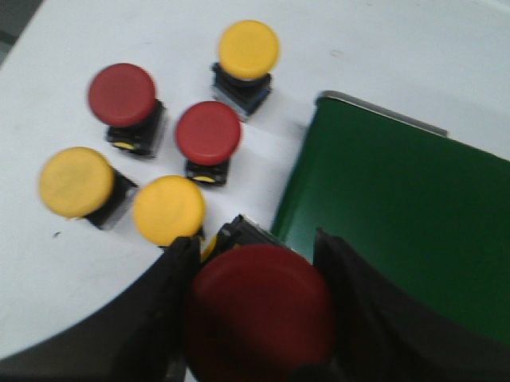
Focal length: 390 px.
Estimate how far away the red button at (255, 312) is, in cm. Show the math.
Physical size ~ 3.8 cm
Opposite edges: (186, 312), (332, 312)
Size in pixels = 332 - 186 = 146 px
Distance = focal length * physical size / size in pixels = 390 * 3.8 / 146 = 10.2 cm
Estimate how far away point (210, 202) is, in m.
0.288
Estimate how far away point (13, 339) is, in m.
0.256
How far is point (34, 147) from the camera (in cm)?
28.5
